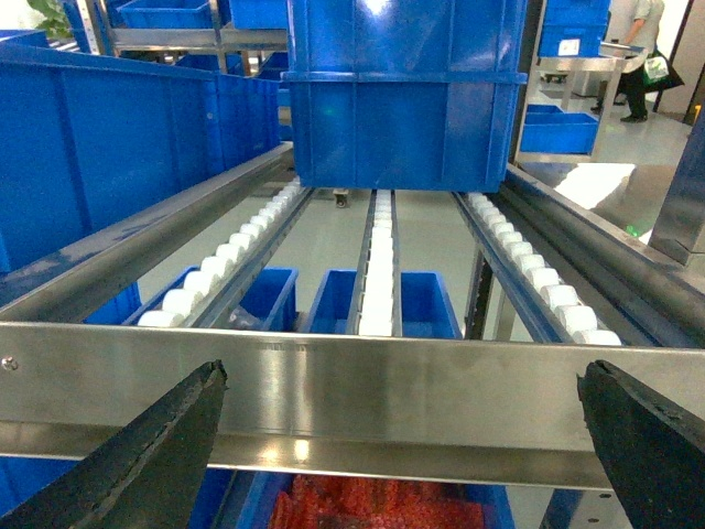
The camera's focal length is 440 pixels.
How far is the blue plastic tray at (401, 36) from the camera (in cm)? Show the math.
Physical size ≈ 31.7 cm
Edge pixels: (291, 36), (520, 36)
Apparent size = 520 − 291 = 229 px
Distance = focal length × physical size ÷ apparent size = 440 × 31.7 ÷ 229 = 60.9 cm
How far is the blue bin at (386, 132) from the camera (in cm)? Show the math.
Physical size ≈ 32.1 cm
Edge pixels: (294, 132), (510, 132)
Apparent size = 510 − 294 = 216 px
Distance = focal length × physical size ÷ apparent size = 440 × 32.1 ÷ 216 = 65.4 cm
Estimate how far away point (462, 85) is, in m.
0.62
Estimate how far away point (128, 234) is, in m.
0.39
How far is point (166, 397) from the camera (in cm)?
8.2
